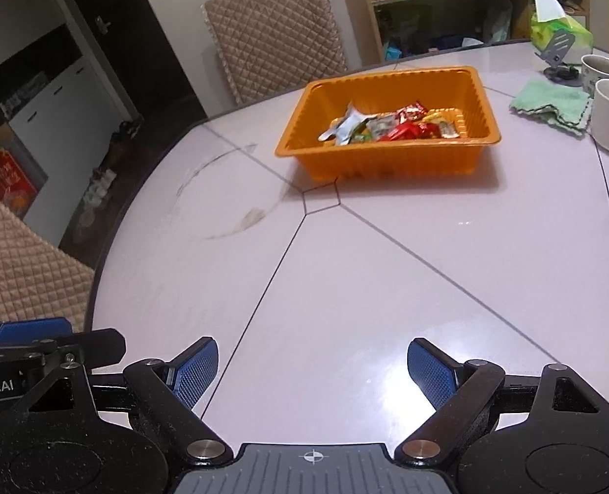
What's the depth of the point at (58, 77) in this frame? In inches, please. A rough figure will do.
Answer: The point at (58, 77) sits about 83 in away.
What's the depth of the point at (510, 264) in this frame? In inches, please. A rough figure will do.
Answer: The point at (510, 264) sits about 13 in away.
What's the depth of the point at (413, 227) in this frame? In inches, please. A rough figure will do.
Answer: The point at (413, 227) sits about 16 in away.
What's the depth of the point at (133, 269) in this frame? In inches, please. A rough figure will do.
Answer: The point at (133, 269) sits about 20 in away.
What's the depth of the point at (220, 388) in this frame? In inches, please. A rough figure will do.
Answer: The point at (220, 388) sits about 14 in away.
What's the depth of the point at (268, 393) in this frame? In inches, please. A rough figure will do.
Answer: The point at (268, 393) sits about 13 in away.
